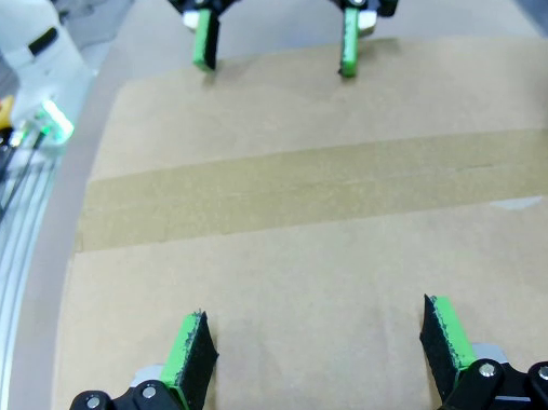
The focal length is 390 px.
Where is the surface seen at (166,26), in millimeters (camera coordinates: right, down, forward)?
(-158, -261, 520)

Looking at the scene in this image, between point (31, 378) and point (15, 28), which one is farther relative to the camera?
point (15, 28)

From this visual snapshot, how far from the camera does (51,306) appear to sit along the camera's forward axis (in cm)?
30.2

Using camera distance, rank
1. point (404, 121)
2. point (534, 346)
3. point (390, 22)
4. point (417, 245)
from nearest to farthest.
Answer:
point (534, 346) → point (417, 245) → point (404, 121) → point (390, 22)

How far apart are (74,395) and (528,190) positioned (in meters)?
0.236

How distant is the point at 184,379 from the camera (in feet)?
0.343

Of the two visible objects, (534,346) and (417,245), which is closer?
(534,346)

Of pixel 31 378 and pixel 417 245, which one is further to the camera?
pixel 31 378

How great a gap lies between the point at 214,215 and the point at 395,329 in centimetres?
9.9

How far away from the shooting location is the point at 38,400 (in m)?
0.252

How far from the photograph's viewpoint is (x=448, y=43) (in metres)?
0.242

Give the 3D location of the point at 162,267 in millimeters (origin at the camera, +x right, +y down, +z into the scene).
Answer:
(-52, 28, 176)

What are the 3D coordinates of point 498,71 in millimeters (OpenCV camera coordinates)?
(146, -90, 220)

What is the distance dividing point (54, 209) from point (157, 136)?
0.208 meters

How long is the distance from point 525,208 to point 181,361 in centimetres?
16.4

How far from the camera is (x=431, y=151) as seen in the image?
0.190 metres

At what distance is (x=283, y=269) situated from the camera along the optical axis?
0.166m

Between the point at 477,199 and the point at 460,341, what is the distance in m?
0.089

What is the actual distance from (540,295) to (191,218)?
16.5 cm

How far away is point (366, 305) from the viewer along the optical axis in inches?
5.94

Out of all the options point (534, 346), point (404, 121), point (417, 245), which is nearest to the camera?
point (534, 346)

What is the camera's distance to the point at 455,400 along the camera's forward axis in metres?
0.078

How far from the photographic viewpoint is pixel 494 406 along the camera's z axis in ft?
0.263
